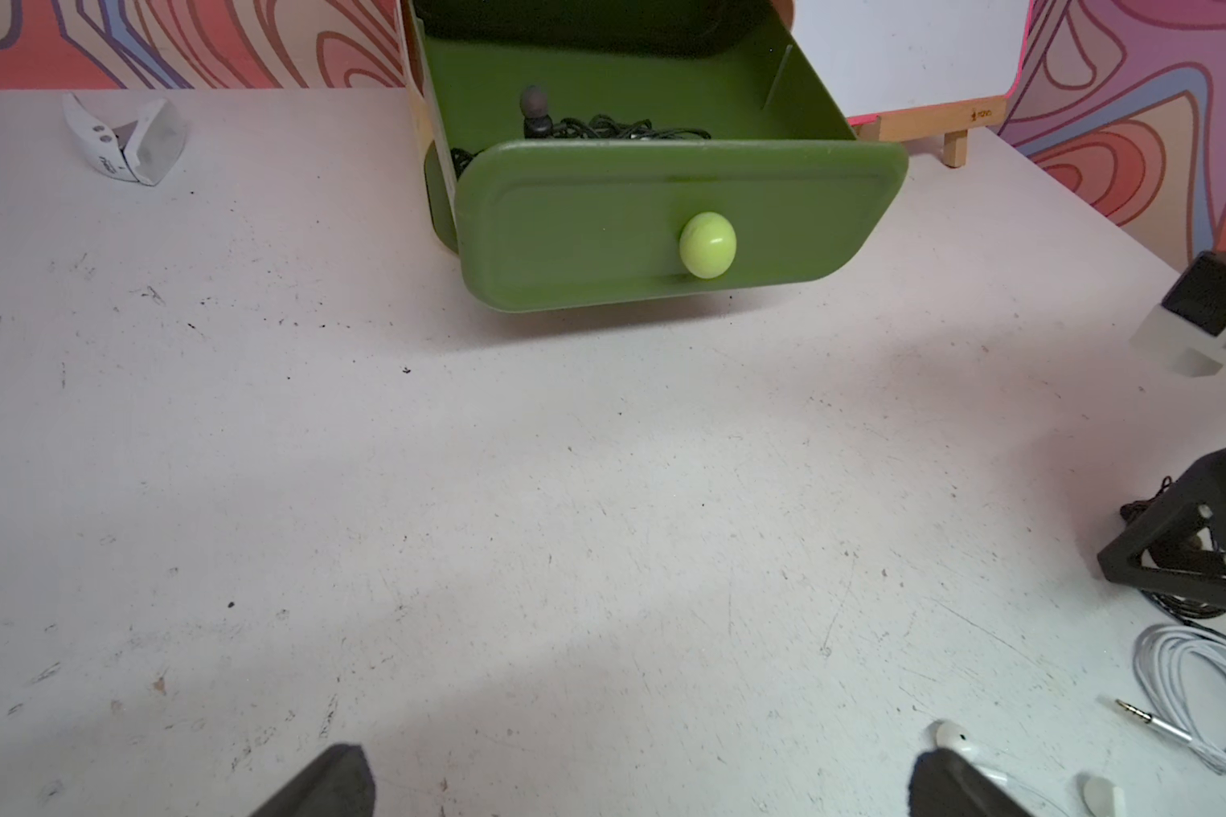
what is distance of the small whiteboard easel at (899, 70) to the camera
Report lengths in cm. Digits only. 45.1
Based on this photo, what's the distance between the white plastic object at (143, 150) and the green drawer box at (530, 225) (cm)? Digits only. 28.9
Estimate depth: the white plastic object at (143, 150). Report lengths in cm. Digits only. 31.1
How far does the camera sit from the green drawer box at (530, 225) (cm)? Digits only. 19.8
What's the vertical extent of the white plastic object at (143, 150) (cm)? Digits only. 2.4
